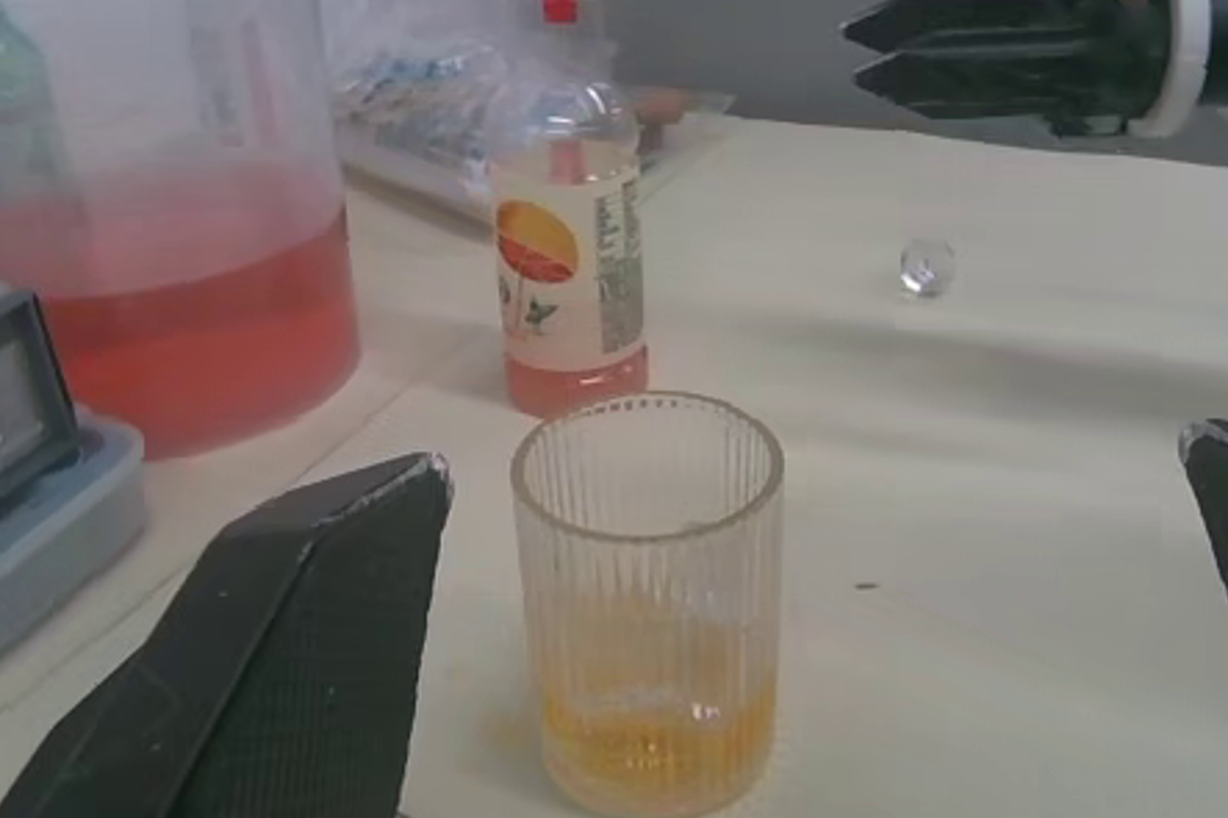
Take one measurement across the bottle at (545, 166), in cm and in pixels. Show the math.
Real span ≈ 5.7 cm
Edge pixels: (492, 169), (639, 163)
Span in pixels = sqrt((639 - 492)^2 + (169 - 163)^2) = 147 px
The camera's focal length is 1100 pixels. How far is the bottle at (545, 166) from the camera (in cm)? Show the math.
Depth = focal length * real span / span in pixels = 1100 * 5.7 / 147 = 42.7 cm
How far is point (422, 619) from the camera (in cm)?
9.1
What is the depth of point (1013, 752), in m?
0.307
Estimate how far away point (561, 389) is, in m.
0.457
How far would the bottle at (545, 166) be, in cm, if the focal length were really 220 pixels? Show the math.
Depth = focal length * real span / span in pixels = 220 * 5.7 / 147 = 8.5 cm
